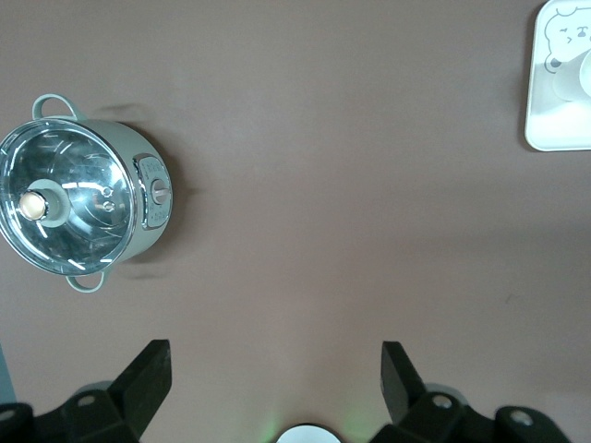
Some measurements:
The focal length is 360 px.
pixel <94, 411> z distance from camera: 10.0 cm.
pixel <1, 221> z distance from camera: 55.4 cm.
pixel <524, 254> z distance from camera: 60.6 cm.
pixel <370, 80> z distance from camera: 57.8 cm.
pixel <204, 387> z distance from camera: 73.6 cm.
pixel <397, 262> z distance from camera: 63.4 cm.
